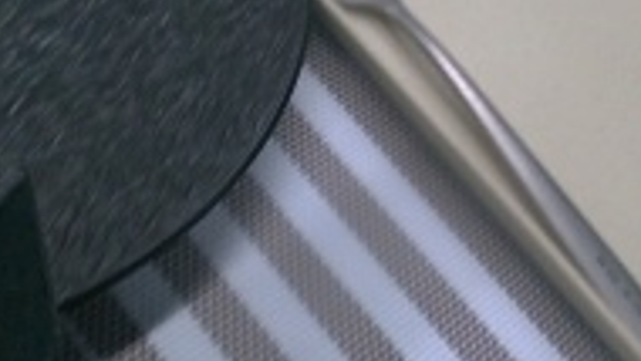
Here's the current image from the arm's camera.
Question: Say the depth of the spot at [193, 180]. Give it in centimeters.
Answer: 16.4 cm

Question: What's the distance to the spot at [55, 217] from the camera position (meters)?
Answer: 0.159 m

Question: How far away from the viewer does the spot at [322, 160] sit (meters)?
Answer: 0.197 m

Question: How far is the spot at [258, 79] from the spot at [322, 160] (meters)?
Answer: 0.029 m

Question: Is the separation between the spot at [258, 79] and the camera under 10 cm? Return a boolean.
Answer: False

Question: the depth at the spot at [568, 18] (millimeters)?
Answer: 235 mm

